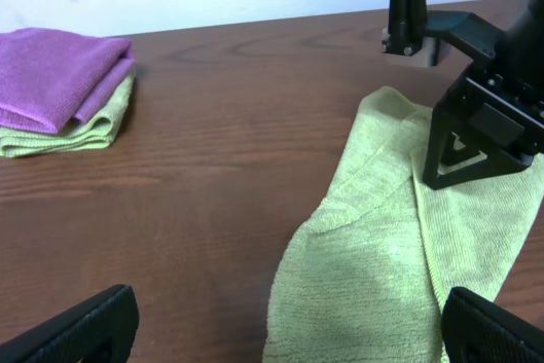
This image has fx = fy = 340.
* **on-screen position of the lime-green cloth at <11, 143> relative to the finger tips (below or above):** Above.
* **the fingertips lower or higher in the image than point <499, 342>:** Higher.
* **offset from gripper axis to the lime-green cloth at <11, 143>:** 263 millimeters left, then 30 millimeters down.
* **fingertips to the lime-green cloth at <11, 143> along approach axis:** 230 millimeters.
